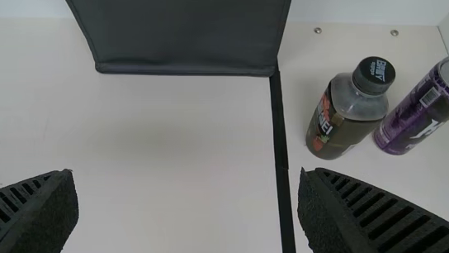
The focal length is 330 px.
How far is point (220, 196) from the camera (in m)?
0.456
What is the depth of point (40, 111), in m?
0.509
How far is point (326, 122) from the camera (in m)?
0.408
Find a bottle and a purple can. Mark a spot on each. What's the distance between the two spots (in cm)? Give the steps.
Bottle: at (348, 110), depth ≈ 37.4 cm
Purple can: at (425, 108), depth ≈ 39.2 cm
Offset across the image ≈ 10.3 cm
Depth offset = 39.2 - 37.4 = 1.8 cm
Total distance = sqrt(offset across the image^2 + depth offset^2) = sqrt(10.3^2 + 1.8^2) = 10.5 cm
